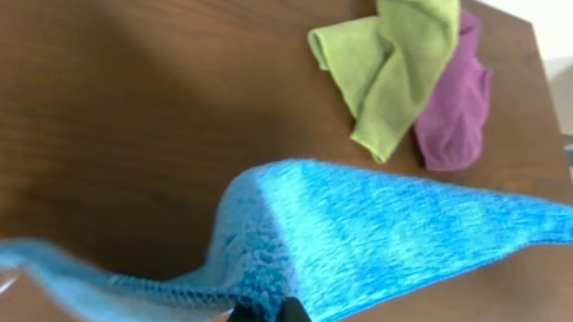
Prompt: From where this photo was taken, how far away is point x=63, y=95? Give it in cm. Answer in JSON.
Response: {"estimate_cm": 35.8}

Prompt: Estimate how far from the lens point x=552, y=281 is. Give it in cm. Answer in JSON.
Response: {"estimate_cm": 76.0}

Prompt: Work out whether point x=237, y=89 or point x=368, y=54 is the more distant one. Answer in JSON.
Response: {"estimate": "point x=368, y=54"}

Prompt: Point x=118, y=65 or point x=433, y=153: which one is nearer the camera? Answer in JSON.
Response: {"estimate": "point x=118, y=65"}

Prompt: Find the distance between point x=491, y=308 and the camera. Give it in cm. Answer in JSON.
Response: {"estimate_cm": 64.0}

